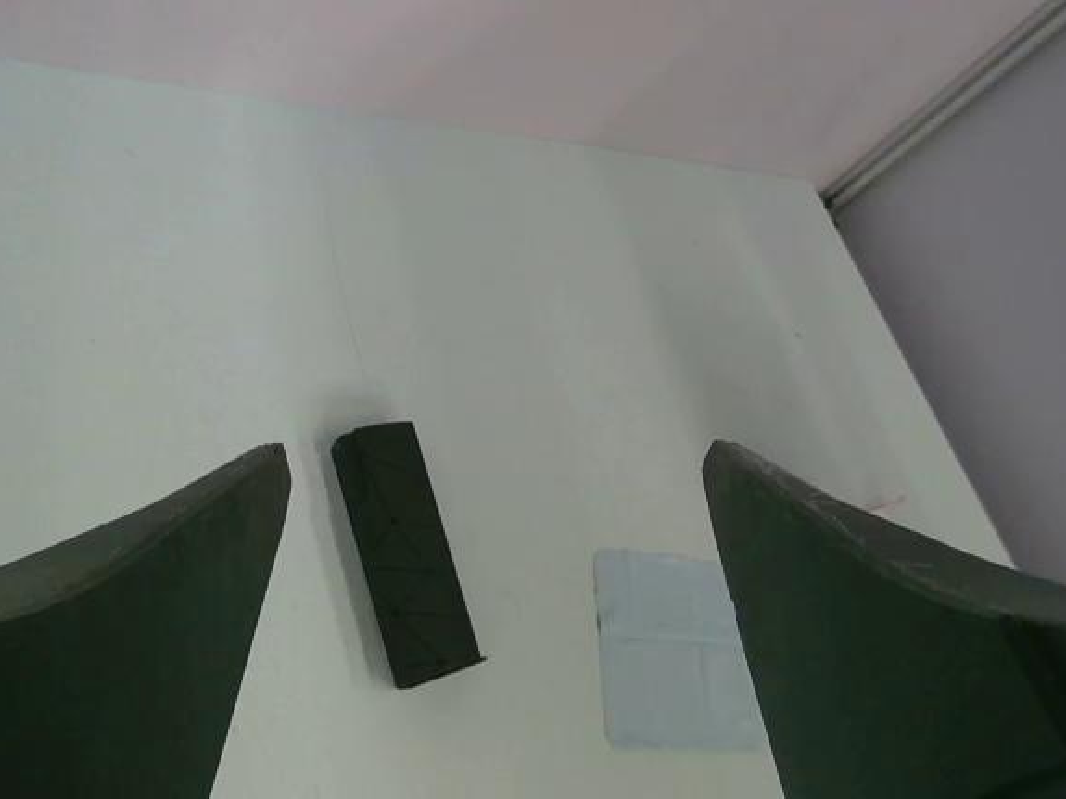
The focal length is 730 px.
Quick one: is the black oblong faceted case at (397, 529) under 4 inches wide?
Yes
Give the true size of the black oblong faceted case at (397, 529) along its longest axis. Use inches. Leave out the unit.
6.3
